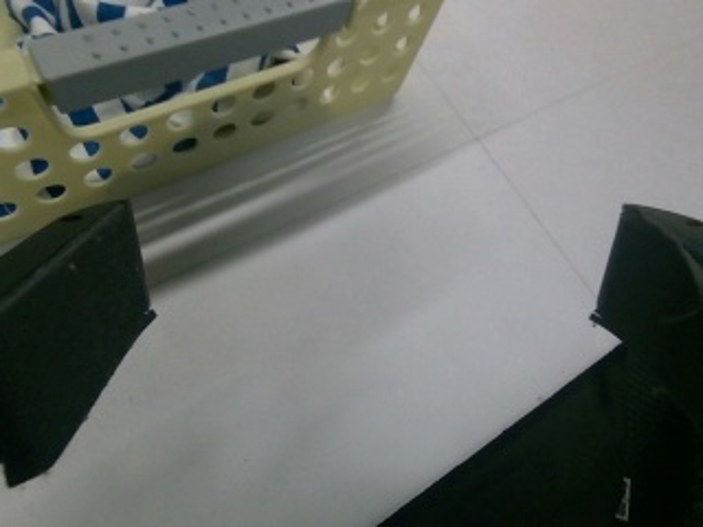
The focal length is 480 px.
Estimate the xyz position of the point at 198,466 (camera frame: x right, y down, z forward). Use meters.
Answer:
(-0.048, 0.064, 0.149)

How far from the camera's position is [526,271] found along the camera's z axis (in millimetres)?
201

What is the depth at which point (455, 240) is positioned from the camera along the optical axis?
0.20 metres

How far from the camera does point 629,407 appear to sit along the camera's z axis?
18.8 cm

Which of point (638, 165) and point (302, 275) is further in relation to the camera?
point (638, 165)

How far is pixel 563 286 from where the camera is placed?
0.664ft

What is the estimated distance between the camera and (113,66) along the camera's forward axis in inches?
4.12

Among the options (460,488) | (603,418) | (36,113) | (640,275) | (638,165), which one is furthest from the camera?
(638,165)

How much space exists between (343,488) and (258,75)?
13.7 centimetres

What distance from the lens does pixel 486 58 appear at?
0.24 m

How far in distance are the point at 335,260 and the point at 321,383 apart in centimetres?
4.7

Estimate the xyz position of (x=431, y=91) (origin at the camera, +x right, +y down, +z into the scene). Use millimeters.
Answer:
(38, -82, 228)

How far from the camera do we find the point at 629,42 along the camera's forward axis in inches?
10.76

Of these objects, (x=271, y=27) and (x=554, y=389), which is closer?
(x=271, y=27)

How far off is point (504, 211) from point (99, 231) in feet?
0.57

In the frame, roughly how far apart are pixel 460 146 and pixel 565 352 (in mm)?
100

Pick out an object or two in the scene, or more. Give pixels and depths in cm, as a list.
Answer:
- grey perforated strip (192, 42): 11.0 cm
- basket (205, 132): 16.6 cm

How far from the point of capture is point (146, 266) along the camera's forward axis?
169 millimetres
